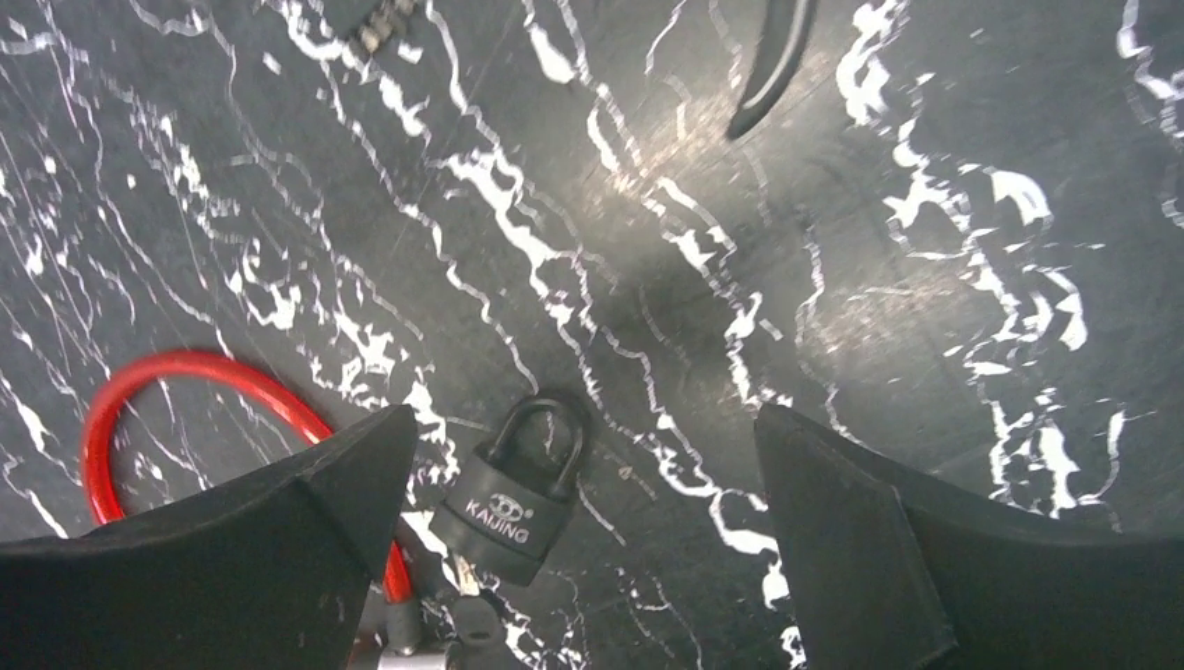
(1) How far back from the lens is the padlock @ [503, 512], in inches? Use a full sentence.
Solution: The distance between the lens and the padlock @ [503, 512] is 10.9 in.
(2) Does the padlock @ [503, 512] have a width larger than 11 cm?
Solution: no
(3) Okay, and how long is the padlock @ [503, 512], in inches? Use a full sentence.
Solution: From one end to the other, the padlock @ [503, 512] is roughly 3.5 in.
